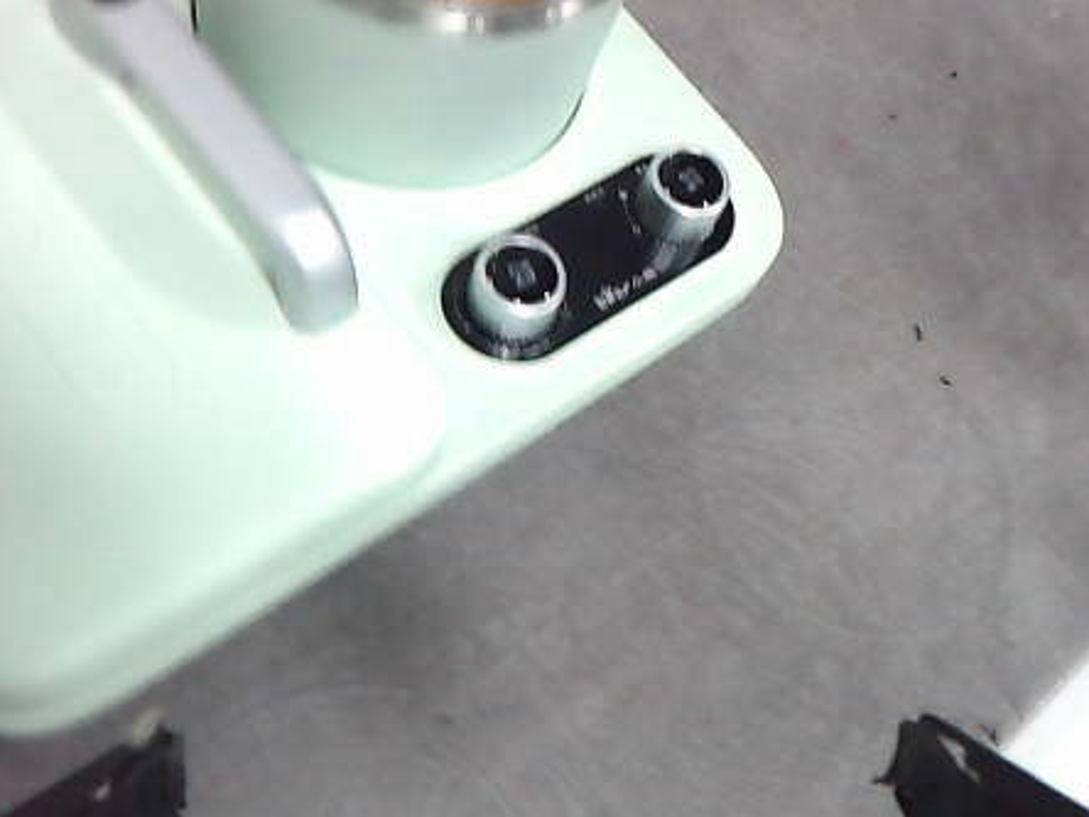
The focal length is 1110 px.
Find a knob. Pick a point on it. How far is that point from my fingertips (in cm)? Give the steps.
Where the fingertips would meet: at (552, 756), depth ~ 12.3 cm
Knob: at (516, 290), depth ~ 38.7 cm
Ahead = object depth - fingertip depth = 38.7 - 12.3 = 26.4 cm
Right of the fingertips ~ -1.0 cm
Down from the fingertips ~ -9.9 cm
Straight-line distance = sqrt(ahead**2 + right**2 + down**2) = sqrt(26.4**2 + (-1.0)**2 + (-9.9)**2) = 28.2 cm
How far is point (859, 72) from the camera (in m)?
0.576
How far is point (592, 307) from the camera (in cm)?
41.2
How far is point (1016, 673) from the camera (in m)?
0.460
